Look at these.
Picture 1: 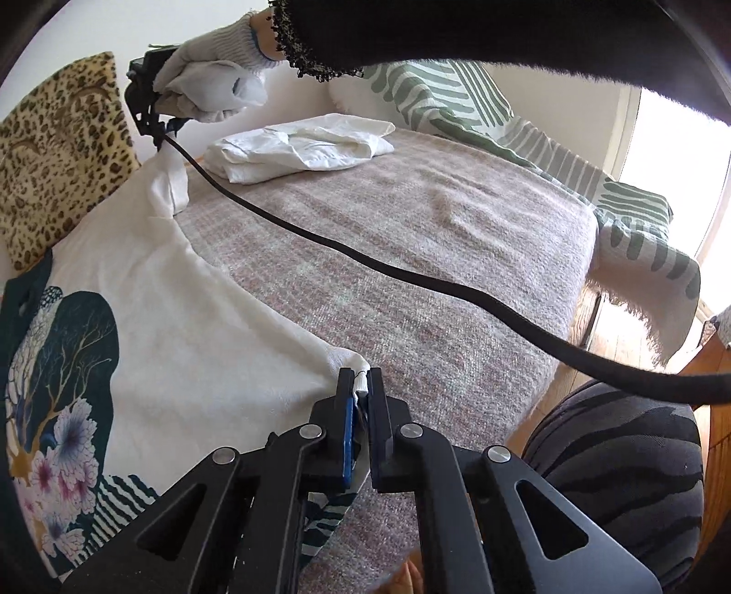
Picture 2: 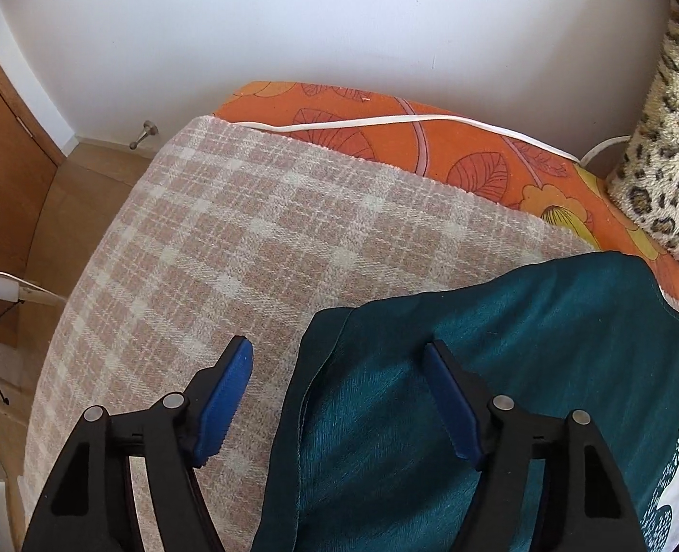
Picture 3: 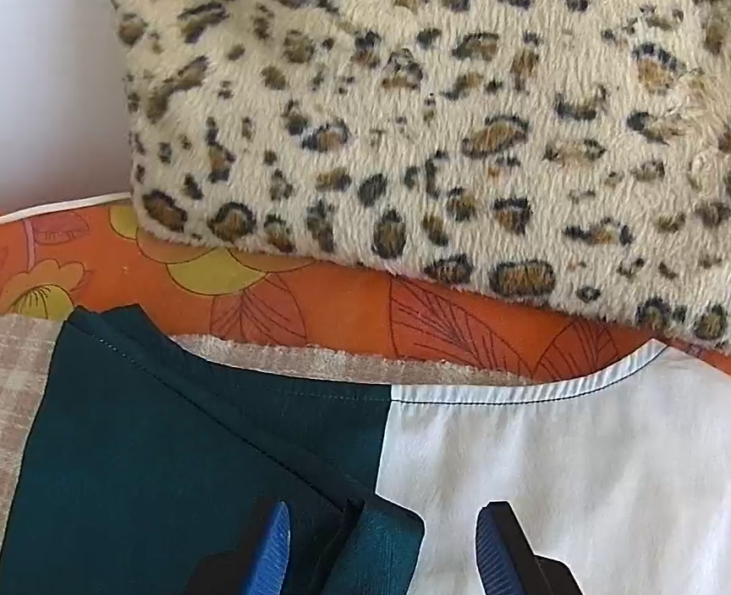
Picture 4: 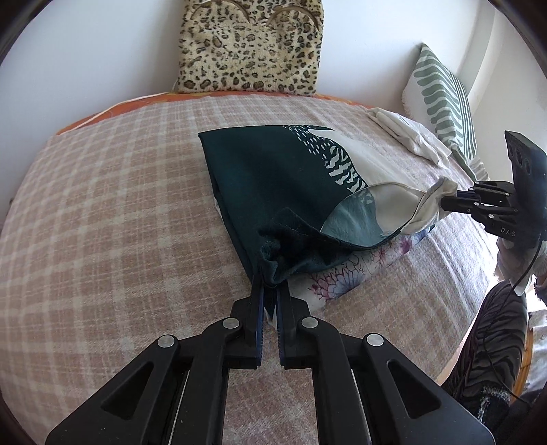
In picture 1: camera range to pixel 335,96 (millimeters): 580
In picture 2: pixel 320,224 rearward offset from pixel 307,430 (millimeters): 57
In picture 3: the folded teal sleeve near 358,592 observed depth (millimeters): 137
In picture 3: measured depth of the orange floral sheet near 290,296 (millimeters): 226
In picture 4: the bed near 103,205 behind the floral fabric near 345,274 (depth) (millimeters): 24
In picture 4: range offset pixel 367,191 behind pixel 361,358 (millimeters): 129
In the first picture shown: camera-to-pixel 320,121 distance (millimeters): 398
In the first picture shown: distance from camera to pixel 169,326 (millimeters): 138
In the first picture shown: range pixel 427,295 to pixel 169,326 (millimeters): 154
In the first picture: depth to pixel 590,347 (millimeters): 575
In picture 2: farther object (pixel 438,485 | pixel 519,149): pixel 519,149
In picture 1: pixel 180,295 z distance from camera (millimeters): 155
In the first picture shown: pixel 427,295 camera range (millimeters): 163
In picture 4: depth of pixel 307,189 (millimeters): 179
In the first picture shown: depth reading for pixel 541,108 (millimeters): 793
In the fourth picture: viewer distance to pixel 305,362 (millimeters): 65
